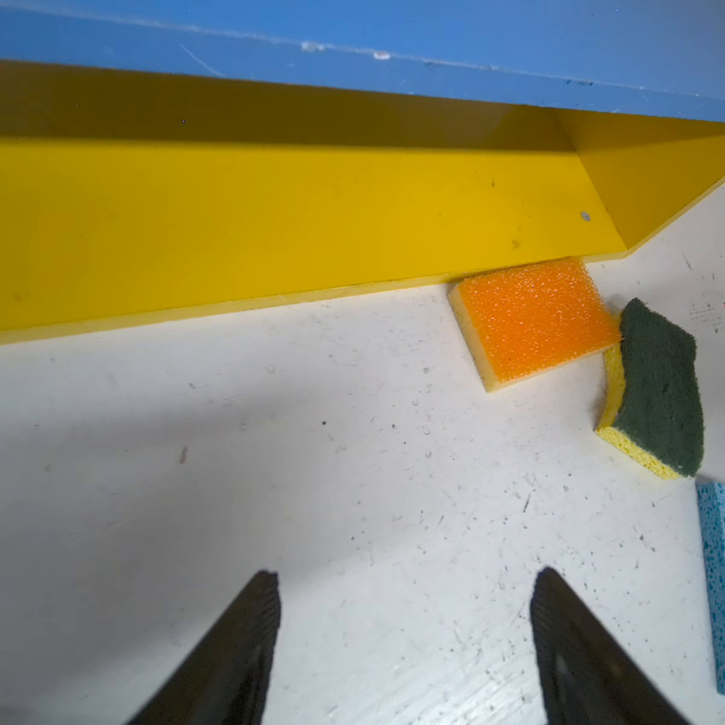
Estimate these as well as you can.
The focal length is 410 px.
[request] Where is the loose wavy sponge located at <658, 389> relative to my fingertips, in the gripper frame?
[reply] right by 7.1 inches, down by 2.4 inches and forward by 7.1 inches
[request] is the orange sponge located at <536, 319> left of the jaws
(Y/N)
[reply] N
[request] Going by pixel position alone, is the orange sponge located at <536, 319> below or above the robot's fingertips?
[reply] above
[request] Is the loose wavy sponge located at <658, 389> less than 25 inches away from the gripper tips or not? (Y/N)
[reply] Y
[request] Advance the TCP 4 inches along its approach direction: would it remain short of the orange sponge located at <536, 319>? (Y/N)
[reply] Y
